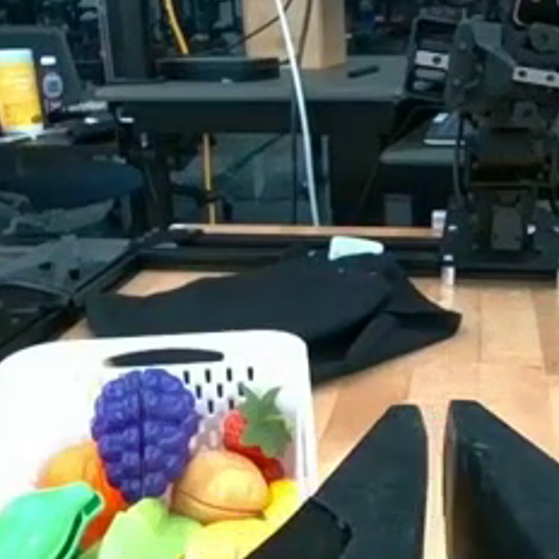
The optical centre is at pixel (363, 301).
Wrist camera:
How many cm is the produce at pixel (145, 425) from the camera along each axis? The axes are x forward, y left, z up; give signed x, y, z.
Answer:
(36.6, 10.2, -5.8)
